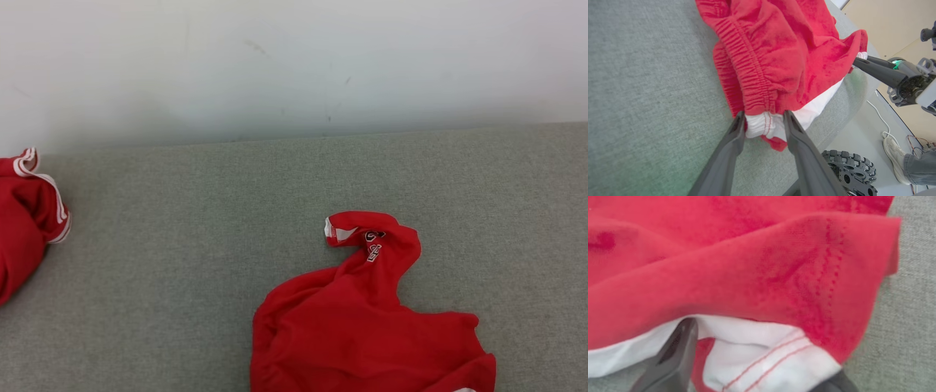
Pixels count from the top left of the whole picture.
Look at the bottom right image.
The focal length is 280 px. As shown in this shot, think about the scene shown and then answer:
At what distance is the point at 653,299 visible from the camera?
0.324ft

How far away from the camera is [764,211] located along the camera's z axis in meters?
0.12

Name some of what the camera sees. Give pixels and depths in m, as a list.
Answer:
- garment [642, 207]: 0.137 m

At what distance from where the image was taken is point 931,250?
122 millimetres

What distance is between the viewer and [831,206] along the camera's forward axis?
4.68 inches

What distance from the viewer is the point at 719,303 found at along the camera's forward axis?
0.318 feet

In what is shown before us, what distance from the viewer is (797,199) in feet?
0.40

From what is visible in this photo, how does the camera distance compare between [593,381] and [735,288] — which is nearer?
[735,288]

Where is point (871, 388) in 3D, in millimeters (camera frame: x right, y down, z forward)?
(38, 33, 99)

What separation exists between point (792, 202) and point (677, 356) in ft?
0.26

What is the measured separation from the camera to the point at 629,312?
0.332 feet

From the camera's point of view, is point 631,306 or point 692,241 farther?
point 692,241

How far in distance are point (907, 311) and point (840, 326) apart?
0.122ft

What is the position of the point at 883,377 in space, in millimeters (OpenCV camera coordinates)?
(42, 29, 101)

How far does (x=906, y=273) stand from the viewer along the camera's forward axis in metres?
0.12

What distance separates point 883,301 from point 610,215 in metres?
0.13

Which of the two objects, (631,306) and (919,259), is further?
(919,259)
